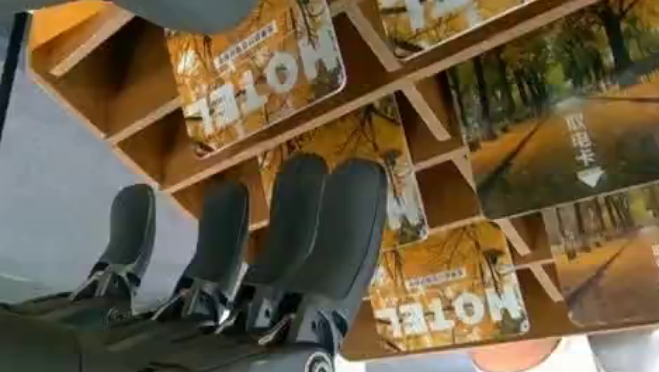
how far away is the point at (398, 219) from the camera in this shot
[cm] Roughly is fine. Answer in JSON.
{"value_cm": 17}
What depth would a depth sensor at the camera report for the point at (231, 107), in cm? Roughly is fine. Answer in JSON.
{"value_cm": 16}
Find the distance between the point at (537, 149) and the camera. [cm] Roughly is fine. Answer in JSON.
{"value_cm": 15}
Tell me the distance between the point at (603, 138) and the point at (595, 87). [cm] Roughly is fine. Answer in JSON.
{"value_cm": 1}
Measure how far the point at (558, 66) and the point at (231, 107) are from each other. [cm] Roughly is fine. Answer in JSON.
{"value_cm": 8}
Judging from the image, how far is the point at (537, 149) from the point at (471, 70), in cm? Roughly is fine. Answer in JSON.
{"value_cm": 3}
